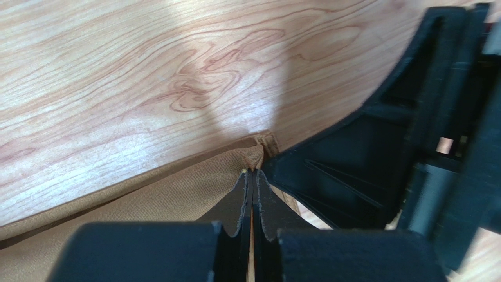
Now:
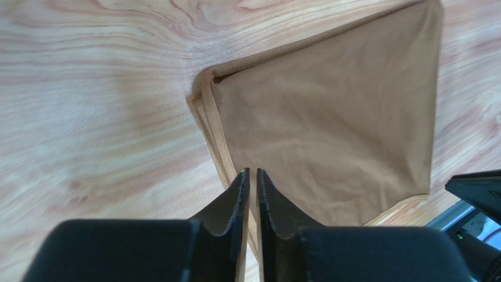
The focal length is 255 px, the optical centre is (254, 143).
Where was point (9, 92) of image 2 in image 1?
out of view
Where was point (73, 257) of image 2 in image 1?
on the gripper
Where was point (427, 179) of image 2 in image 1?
out of view
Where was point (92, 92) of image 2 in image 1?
out of view
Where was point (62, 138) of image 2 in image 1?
out of view
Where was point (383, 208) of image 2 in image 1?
out of view
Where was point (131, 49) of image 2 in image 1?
out of view
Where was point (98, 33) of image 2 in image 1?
out of view
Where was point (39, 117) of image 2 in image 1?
out of view
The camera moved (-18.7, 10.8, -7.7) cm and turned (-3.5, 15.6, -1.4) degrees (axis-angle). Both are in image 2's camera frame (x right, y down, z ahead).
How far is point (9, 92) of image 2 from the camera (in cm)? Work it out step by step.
Same point in image 1: out of view, so can't triangulate
Estimated depth ≈ 13.2 cm
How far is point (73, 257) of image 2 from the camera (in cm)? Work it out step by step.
Same point in image 1: it moves with the camera, so can't triangulate
Estimated depth ≈ 3.0 cm
